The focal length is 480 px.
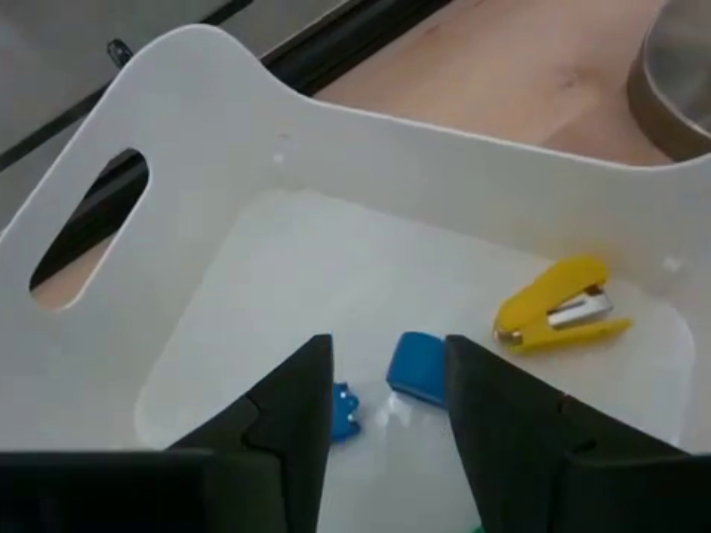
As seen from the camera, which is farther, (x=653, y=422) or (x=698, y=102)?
(x=698, y=102)

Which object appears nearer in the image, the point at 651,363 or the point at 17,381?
the point at 17,381

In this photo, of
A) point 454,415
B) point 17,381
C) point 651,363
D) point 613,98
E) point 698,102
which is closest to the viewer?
point 454,415

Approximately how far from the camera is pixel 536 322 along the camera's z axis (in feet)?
0.50

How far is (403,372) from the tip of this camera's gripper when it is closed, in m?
0.05

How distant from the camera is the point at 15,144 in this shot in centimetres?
161.4

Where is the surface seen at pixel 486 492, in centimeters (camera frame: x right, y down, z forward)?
(2.3, 3.9, 8.3)

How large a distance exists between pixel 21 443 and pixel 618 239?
186mm

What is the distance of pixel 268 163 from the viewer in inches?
7.77

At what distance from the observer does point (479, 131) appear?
0.21 metres

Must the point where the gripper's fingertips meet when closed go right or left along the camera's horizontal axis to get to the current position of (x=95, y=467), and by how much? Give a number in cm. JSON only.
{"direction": "left", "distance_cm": 2.7}

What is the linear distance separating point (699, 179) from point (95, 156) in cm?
16.5

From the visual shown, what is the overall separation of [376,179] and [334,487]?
0.11 metres

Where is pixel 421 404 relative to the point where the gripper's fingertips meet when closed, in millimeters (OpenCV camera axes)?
(14, 27, 55)

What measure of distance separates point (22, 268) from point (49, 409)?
4.4 cm

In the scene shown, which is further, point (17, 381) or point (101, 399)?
point (101, 399)

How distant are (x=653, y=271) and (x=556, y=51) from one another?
0.392 feet

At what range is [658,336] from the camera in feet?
0.52

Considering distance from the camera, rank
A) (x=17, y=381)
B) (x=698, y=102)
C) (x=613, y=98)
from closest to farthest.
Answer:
1. (x=17, y=381)
2. (x=698, y=102)
3. (x=613, y=98)

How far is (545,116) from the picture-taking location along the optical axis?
0.20 metres

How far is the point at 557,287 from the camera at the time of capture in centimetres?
15.5

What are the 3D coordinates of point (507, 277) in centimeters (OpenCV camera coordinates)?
(5.5, 0.4, 17.6)

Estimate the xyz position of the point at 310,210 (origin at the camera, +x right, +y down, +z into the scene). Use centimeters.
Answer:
(-1.9, -2.3, 20.4)

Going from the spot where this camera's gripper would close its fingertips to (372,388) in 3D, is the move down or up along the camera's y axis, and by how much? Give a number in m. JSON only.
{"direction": "down", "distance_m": 0.023}

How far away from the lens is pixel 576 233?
0.510 ft

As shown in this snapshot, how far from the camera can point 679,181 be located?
0.12 meters

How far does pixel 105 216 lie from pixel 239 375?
0.10 m
